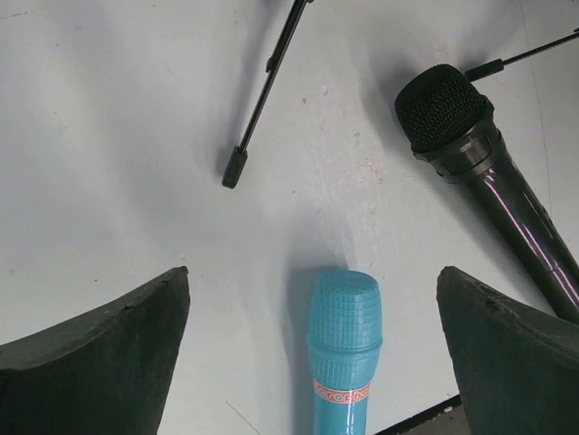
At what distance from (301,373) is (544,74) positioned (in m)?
0.257

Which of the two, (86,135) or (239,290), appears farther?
(239,290)

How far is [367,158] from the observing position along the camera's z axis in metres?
0.256

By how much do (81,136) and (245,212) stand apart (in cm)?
9.3

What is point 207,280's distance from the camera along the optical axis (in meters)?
0.249

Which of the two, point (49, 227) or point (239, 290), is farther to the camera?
point (239, 290)

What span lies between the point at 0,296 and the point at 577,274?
348 millimetres

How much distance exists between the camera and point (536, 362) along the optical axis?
0.078 metres

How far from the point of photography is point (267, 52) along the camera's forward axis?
23.2 centimetres

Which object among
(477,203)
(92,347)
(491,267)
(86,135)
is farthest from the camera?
(491,267)

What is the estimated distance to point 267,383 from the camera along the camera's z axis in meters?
0.270

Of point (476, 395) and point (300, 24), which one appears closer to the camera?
point (476, 395)

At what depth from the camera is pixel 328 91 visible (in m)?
0.243

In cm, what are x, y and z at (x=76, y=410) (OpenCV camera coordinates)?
(-4.0, 3.7, 8.2)

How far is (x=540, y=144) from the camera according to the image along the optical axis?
28.0 cm

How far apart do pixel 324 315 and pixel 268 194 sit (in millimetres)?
76

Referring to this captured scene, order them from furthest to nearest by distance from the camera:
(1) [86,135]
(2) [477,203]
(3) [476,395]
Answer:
(2) [477,203] > (1) [86,135] > (3) [476,395]

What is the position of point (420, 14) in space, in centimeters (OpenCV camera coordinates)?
(7.8, -12.1, 24.5)

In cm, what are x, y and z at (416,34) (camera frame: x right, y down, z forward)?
(7.6, -10.9, 24.7)

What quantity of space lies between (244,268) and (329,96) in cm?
11.3

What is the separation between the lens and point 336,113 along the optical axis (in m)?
0.246

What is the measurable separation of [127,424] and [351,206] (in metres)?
0.184

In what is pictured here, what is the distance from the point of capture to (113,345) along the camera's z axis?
3.78 inches
